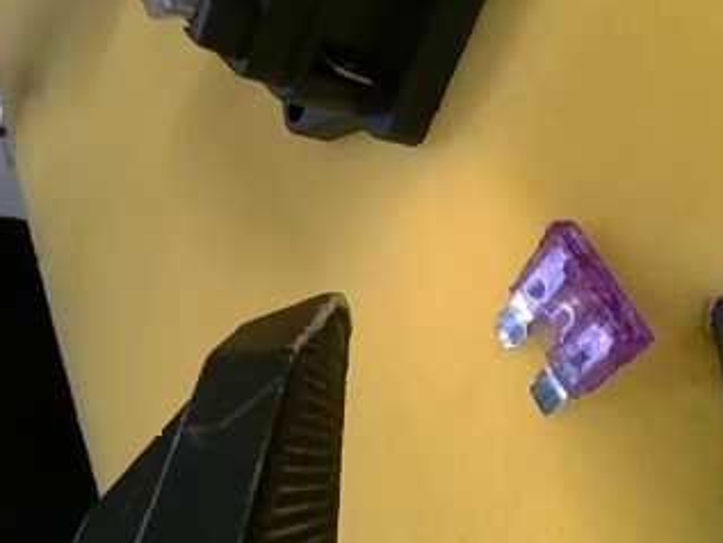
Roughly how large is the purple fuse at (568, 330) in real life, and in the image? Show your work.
True size: about 1.7 cm
Endpoints: (525, 268), (603, 381)
Apparent size = sqrt((603 - 525)^2 + (381 - 268)^2) = 137 px
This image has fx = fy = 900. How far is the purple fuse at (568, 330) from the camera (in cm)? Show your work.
Depth = focal length * true size / apparent size = 900 * 1.7 / 137 = 11.2 cm
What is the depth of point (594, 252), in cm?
10.8
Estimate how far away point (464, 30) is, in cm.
12.8
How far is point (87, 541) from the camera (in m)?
0.066
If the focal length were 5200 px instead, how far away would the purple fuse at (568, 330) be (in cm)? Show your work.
Depth = focal length * true size / apparent size = 5200 * 1.7 / 137 = 64.5 cm
